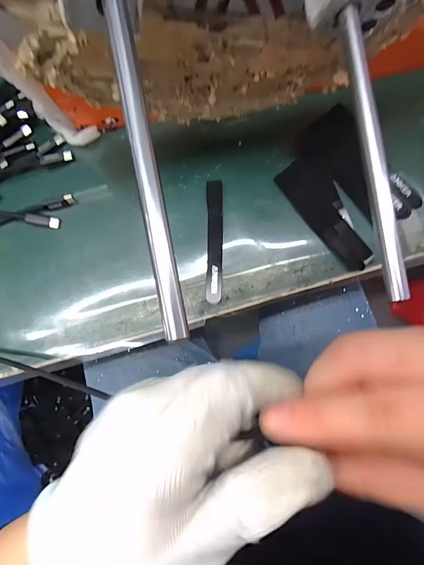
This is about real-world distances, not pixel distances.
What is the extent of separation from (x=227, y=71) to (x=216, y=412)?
0.177 metres

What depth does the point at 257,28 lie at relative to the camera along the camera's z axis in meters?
0.167

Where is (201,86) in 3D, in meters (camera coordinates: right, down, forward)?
(-0.006, -0.114, 0.194)

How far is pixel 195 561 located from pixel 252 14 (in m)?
0.225

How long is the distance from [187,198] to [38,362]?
176mm

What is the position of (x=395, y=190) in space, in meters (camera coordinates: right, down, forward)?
(0.148, -0.075, 0.270)

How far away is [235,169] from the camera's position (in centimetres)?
27.7

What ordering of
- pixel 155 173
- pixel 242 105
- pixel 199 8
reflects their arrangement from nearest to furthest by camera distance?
pixel 155 173 → pixel 199 8 → pixel 242 105

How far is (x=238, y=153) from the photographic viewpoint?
0.924 feet

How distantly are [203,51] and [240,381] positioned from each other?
0.528 feet

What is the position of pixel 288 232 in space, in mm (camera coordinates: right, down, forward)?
(62, -40, 273)

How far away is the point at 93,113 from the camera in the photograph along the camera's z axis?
0.884 feet

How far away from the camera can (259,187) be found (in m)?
0.276

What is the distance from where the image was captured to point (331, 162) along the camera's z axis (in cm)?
26.9

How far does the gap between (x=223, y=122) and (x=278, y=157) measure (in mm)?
54

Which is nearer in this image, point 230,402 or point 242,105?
point 230,402

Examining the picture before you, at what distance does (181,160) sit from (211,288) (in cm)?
11.2

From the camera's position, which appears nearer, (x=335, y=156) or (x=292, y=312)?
(x=335, y=156)

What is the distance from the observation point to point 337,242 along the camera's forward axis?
0.878ft

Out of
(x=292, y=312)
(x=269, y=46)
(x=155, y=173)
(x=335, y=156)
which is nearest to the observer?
(x=155, y=173)

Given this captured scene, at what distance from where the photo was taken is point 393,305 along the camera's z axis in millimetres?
932

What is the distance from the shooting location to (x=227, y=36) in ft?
0.545

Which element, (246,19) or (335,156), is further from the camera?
(335,156)
